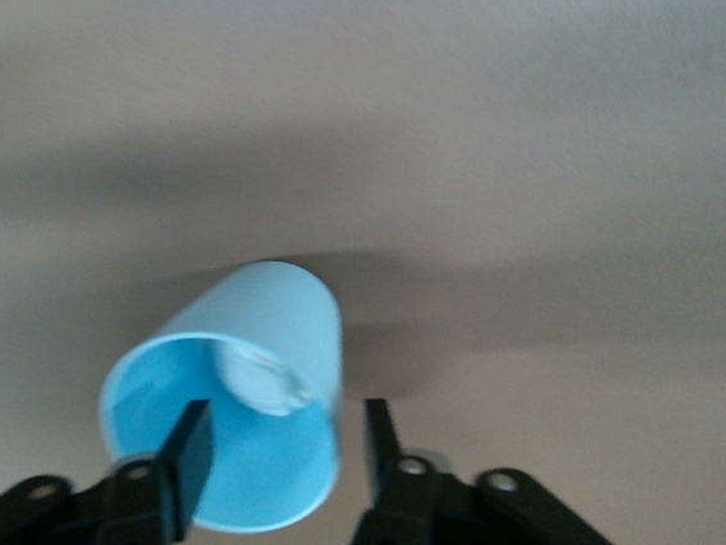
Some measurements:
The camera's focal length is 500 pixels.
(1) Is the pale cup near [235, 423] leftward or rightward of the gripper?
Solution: Left
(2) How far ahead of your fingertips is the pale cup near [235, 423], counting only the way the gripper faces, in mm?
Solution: 23mm
